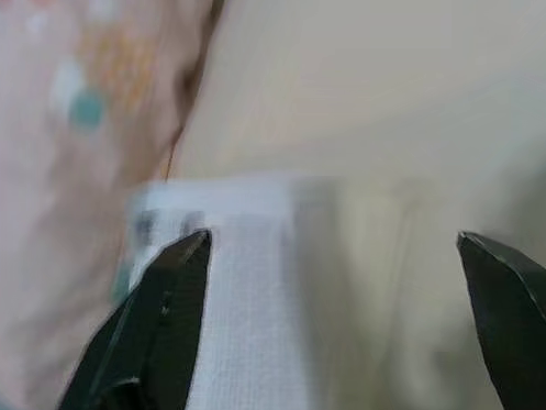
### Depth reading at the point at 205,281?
Roughly 10.6 cm.

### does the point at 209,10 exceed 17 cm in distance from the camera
Yes.

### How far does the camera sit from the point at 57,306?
I'd estimate 31.7 cm.

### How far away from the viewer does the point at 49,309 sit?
It's roughly 31.5 cm from the lens.

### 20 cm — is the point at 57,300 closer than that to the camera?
No.

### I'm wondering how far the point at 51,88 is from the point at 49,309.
Looks like 14.9 cm.

